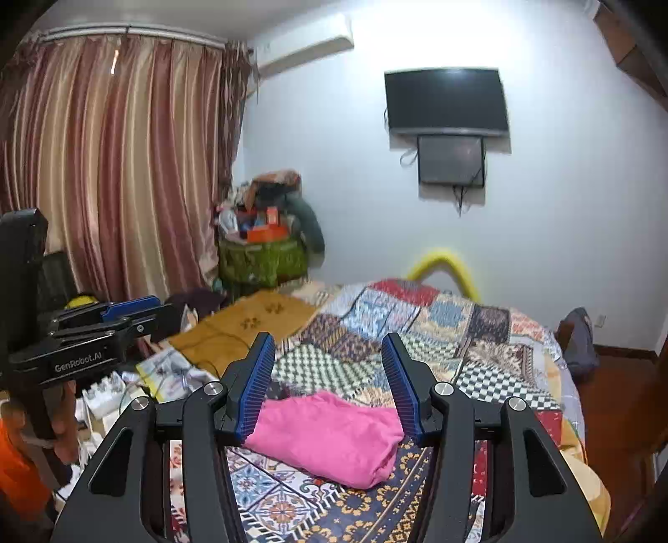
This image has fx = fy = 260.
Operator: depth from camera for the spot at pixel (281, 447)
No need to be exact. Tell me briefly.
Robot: It's about 0.3 m away.
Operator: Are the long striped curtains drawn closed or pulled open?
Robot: Drawn closed
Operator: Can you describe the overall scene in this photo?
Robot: A bedroom is seen from behind a black gripper with blue pads, facing a bed with a colourful patchwork-patterned cover and a pink cloth on top. Striped curtains hang on the left beside a heaped green container, and dark screens and an air conditioner are mounted on the pale wall. A person's hand and orange sleeve show at the lower left, near another black device.
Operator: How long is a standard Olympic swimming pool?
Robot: 50 metres
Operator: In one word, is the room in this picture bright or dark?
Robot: Bright
